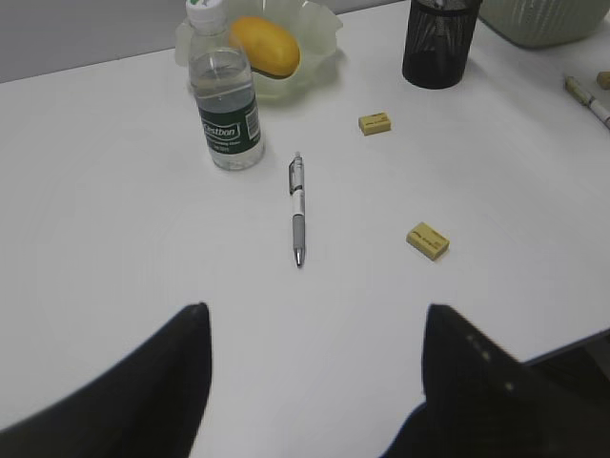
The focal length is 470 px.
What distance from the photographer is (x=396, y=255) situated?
42.8 cm

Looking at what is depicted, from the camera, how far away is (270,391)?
0.351 metres

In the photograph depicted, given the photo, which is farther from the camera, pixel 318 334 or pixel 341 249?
pixel 341 249

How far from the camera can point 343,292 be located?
1.327 feet

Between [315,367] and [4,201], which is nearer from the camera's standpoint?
[315,367]

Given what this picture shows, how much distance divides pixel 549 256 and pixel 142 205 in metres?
0.390

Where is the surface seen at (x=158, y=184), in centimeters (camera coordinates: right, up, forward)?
(-15.6, 2.9, 49.8)

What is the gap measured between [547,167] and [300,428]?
36.2 cm

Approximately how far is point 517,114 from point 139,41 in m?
0.503

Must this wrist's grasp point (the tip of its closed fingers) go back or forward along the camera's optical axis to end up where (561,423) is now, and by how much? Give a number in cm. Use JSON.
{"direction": "back", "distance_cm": 5.1}

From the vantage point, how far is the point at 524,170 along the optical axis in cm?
49.3

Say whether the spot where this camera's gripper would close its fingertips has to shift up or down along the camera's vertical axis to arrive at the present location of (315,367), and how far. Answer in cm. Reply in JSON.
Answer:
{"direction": "down", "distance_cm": 8.8}

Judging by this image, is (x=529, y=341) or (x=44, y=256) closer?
(x=529, y=341)

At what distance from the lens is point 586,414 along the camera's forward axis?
0.072 m

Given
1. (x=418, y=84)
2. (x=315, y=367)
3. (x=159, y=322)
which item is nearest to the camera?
(x=315, y=367)

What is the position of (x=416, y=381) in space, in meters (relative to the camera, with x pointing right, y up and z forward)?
(0.083, -0.127, 0.353)

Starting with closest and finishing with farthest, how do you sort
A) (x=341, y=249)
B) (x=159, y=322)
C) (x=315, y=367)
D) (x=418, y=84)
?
(x=315, y=367) < (x=159, y=322) < (x=341, y=249) < (x=418, y=84)

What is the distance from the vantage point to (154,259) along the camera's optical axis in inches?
17.11

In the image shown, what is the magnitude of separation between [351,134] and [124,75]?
0.324 m

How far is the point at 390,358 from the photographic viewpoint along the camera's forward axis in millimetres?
365

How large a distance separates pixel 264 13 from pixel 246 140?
27.2cm

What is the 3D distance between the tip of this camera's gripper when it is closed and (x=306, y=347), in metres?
0.263

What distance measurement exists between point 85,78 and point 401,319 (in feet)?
1.710

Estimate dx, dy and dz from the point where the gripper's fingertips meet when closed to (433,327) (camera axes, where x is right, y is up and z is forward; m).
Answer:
(0.027, 0.005, -0.012)

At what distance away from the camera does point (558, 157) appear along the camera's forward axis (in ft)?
1.649

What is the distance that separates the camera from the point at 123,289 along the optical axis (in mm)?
414

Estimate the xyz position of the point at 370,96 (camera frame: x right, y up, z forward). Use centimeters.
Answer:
(8.0, 14.4, 58.6)
